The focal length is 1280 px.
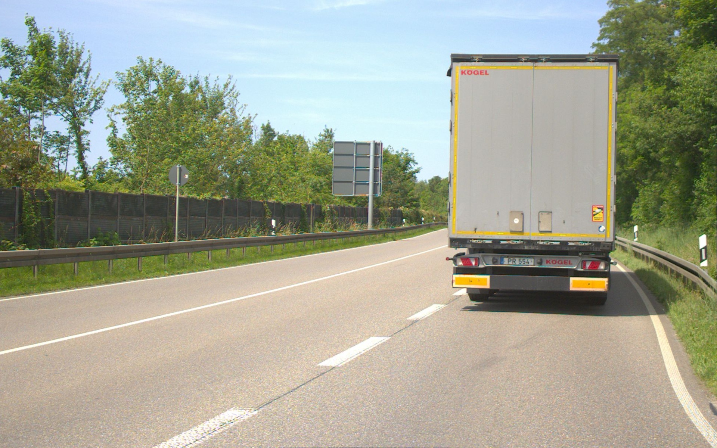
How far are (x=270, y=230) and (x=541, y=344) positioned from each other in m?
33.8

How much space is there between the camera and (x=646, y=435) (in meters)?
9.19

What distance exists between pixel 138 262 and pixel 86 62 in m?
21.8

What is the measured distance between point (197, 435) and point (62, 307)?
41.6 feet

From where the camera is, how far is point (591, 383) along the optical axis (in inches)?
474

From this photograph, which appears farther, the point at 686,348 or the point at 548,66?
the point at 548,66

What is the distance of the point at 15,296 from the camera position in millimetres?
22538

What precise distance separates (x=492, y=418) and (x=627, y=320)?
1015 centimetres

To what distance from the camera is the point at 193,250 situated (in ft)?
111

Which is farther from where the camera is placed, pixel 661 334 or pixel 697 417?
pixel 661 334

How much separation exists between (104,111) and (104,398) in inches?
1651

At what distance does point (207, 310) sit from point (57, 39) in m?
28.3

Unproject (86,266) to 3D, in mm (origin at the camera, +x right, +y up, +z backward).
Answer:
(-5707, -982, -27039)

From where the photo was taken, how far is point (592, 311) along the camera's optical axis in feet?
69.6

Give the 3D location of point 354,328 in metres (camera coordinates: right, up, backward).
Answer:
(-0.01, -1.45, -17.10)

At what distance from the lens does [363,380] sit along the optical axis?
11.7 meters

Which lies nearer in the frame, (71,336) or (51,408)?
(51,408)

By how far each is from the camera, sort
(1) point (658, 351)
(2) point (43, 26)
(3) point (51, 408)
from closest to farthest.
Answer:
(3) point (51, 408), (1) point (658, 351), (2) point (43, 26)

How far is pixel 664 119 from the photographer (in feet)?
178

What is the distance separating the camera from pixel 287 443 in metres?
8.42

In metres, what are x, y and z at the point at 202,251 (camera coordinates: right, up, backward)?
(-4.17, -0.85, -34.70)

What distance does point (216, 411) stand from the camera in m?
9.80

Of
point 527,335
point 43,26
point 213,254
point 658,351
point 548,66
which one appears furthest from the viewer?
point 43,26
